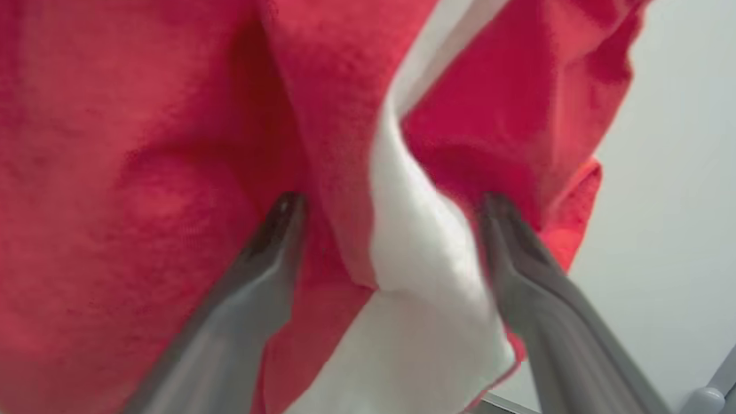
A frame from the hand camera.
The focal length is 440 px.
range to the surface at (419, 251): 9 cm
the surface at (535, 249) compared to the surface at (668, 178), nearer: the surface at (535, 249)
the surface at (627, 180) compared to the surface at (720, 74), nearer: the surface at (720, 74)
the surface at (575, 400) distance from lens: 6 cm
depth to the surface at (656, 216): 53 cm
